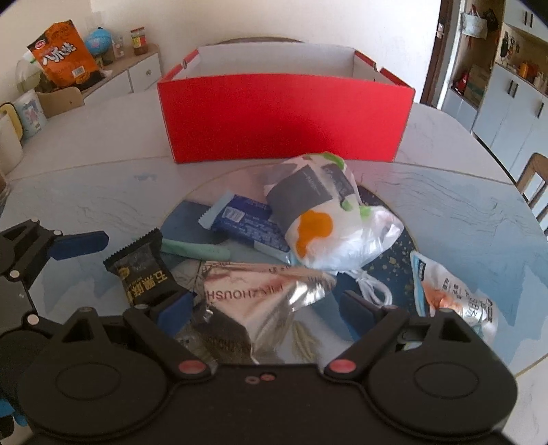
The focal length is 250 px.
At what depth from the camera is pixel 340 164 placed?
219 millimetres

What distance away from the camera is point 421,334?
0.249 ft

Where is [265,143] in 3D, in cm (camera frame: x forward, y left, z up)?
(27.3, 0.3, 10.1)

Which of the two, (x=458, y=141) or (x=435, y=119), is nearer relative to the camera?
(x=458, y=141)

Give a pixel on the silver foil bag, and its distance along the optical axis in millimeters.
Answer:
(260, 301), 120 millimeters

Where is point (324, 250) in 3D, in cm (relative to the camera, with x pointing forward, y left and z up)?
(16.8, -3.7, -1.1)

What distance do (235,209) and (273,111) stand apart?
11.0 cm

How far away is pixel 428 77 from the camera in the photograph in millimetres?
2074

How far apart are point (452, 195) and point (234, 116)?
28.0cm

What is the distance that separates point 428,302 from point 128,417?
19.3 cm

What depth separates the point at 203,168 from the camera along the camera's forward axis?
28.0cm

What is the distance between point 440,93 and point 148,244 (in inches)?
124.23

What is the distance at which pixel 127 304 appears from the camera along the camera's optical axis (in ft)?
0.578

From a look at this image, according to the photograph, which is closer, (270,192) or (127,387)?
(127,387)

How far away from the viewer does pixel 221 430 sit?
3.7cm

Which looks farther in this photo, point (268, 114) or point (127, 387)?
point (268, 114)

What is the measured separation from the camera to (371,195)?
0.254m

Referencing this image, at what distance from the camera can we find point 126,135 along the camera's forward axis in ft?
1.144
